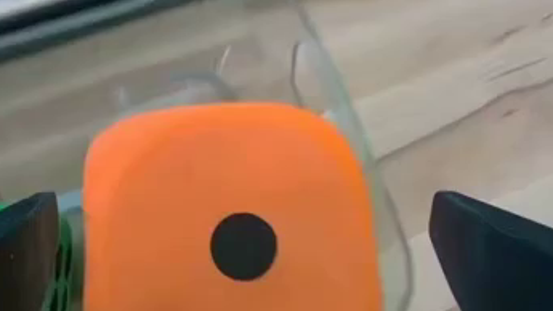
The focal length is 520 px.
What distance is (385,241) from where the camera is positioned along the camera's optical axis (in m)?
0.319

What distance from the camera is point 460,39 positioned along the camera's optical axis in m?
0.360

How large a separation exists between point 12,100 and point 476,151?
0.284m

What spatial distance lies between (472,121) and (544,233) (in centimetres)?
27.1

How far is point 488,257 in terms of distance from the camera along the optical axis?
0.316ft

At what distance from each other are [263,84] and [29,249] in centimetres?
24.3

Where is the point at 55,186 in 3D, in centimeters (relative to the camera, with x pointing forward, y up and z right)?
(27.7, -1.8, -12.3)

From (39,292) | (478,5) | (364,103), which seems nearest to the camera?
(39,292)

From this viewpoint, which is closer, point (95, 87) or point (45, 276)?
point (45, 276)

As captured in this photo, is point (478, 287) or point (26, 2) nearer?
point (478, 287)

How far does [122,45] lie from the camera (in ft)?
0.991

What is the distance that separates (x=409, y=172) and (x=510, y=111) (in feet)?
0.275

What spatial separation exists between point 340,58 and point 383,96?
36mm

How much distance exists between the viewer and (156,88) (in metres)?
0.302

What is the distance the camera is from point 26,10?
0.925 feet

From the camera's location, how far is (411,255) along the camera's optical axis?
32.0cm

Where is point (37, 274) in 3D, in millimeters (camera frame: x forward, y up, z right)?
(91, -22, -44)

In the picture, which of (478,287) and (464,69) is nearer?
(478,287)

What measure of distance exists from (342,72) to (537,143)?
0.437ft

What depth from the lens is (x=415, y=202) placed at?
32.8 centimetres

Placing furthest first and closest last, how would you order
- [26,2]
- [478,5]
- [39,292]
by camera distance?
[478,5]
[26,2]
[39,292]

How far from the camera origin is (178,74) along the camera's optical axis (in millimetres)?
308

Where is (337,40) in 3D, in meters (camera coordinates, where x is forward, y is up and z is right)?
(0.338, 0.074, 0.038)
